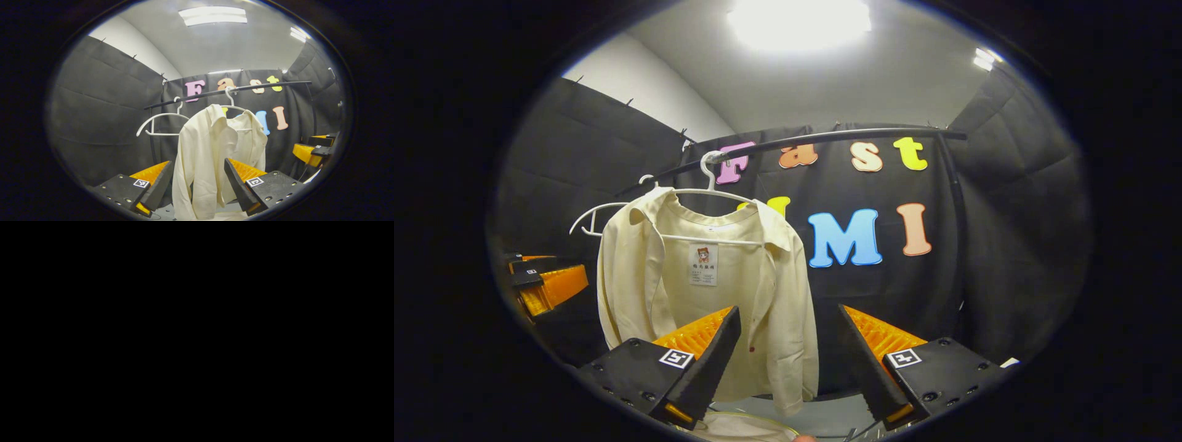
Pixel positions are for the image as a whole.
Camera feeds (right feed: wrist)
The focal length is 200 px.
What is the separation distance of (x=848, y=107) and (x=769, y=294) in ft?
9.262

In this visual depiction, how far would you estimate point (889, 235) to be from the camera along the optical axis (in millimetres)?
863

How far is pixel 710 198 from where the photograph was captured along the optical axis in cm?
111.5

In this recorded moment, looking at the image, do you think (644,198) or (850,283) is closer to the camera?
(644,198)

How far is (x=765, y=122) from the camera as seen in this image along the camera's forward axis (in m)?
2.607

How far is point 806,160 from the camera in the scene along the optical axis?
3.550 feet

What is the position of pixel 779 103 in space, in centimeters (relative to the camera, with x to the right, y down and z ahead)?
(-13.0, -189.5, 219.9)

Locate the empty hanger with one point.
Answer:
[591, 217]

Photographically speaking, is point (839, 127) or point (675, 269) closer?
point (675, 269)

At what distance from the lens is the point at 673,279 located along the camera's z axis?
30.1 centimetres

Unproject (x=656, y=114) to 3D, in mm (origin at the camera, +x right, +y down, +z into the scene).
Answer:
(-1529, -1454, 1494)

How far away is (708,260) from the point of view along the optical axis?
13.21 inches

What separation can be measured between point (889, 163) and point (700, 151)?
4.176 ft

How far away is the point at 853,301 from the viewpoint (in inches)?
32.25

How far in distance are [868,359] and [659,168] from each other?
4.992 feet

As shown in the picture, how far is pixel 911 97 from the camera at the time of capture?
1.690 metres

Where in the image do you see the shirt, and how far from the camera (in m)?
(671, 276), 0.299 m

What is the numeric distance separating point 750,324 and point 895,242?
78.8 centimetres

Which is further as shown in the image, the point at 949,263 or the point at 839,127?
the point at 839,127
